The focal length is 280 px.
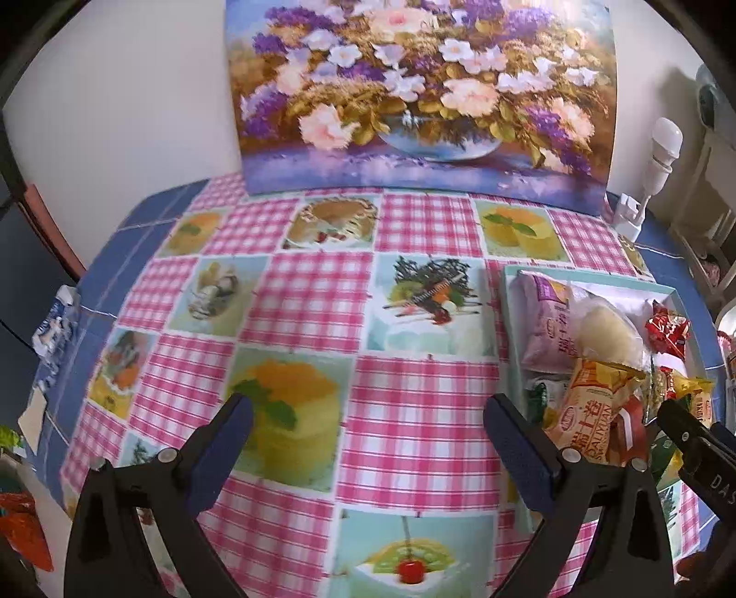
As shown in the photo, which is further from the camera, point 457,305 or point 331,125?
point 331,125

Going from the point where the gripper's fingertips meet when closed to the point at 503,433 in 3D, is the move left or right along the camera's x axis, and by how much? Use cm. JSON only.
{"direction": "right", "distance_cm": 5.0}

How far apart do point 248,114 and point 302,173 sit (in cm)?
14.0

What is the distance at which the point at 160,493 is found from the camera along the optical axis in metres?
0.047

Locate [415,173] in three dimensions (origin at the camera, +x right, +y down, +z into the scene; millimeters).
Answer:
(69, -204, 362)

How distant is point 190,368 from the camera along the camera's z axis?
0.818 feet

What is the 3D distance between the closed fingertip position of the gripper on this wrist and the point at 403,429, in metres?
0.093

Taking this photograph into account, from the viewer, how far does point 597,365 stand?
146 mm

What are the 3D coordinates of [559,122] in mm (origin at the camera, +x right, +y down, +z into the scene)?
(271, -273, 255)

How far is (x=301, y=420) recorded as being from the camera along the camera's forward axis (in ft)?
0.701

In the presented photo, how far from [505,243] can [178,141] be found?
0.682 meters

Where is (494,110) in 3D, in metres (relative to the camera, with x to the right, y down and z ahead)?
(0.172, -0.276, 0.275)

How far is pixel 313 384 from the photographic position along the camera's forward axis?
0.231 meters

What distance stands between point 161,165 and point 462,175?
680 millimetres

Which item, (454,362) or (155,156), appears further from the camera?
(155,156)

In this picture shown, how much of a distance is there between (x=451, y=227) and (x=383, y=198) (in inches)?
4.26

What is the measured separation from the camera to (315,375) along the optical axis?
9.26 inches

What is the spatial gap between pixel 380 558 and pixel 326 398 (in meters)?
0.137

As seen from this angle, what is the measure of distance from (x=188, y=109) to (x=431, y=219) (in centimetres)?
55.5

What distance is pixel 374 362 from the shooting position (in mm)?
237

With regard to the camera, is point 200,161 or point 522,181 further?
point 200,161

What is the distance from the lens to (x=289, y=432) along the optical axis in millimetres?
208

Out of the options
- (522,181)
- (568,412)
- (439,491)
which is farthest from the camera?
(522,181)

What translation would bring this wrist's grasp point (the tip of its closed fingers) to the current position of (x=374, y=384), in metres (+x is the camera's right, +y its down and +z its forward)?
(0.007, 0.021, 0.095)

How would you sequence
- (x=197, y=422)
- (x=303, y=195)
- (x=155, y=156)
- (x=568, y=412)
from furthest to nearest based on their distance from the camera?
(x=155, y=156) → (x=303, y=195) → (x=197, y=422) → (x=568, y=412)

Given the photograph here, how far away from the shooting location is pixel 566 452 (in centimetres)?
6.3

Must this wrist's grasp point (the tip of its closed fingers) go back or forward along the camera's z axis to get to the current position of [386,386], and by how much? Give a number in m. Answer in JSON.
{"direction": "forward", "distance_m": 0.093}
